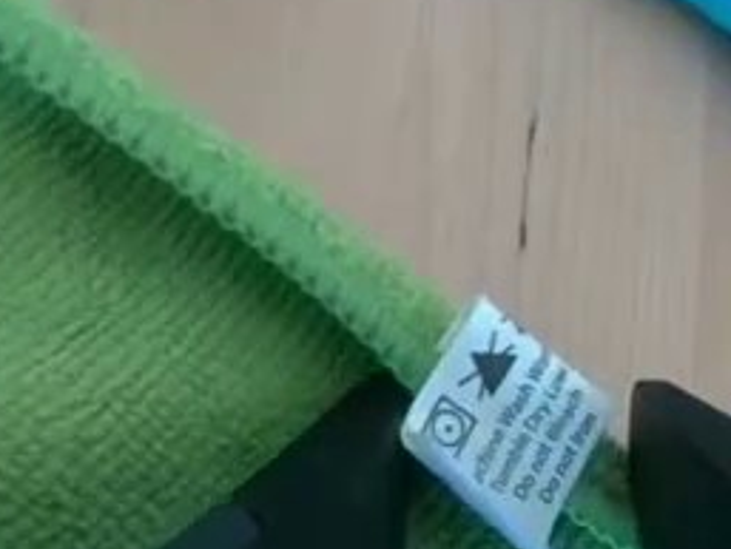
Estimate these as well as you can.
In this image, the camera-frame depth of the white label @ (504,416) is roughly 10 cm.
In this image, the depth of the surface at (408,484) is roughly 10 cm.
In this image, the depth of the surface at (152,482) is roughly 10 cm.
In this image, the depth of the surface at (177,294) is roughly 11 cm.
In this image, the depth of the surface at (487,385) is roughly 10 cm.
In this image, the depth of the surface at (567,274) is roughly 12 cm.
